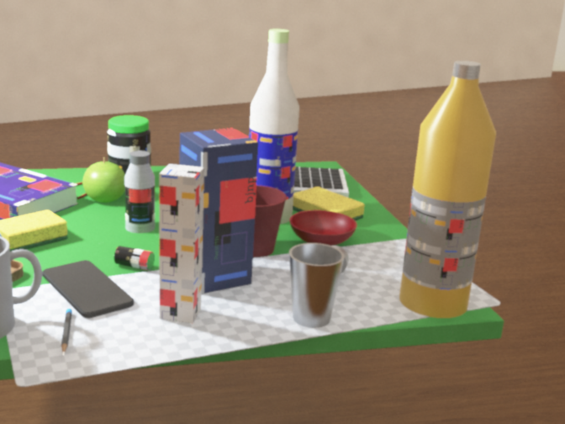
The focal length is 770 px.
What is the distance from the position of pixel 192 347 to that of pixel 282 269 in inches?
9.51

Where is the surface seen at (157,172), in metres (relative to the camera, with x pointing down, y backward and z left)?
(-0.076, -1.450, 0.237)

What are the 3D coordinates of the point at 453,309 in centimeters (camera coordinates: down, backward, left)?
(12.1, -97.3, -21.4)

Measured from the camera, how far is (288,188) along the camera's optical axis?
4.021 feet

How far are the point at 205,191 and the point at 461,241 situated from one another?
1.037ft

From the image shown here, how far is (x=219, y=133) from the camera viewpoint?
0.986 m

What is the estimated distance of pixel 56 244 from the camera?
111.4cm

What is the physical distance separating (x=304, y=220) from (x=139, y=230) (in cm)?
25.8

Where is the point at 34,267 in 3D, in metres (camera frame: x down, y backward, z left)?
(0.066, -0.894, 0.293)

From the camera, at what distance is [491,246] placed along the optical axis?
9.068 feet

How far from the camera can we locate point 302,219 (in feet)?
3.958

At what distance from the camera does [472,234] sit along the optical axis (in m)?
0.942

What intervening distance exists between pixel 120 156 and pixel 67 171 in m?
0.159

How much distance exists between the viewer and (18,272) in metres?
1.000

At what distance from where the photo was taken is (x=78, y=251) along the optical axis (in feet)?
3.590

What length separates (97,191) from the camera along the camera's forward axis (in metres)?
1.249
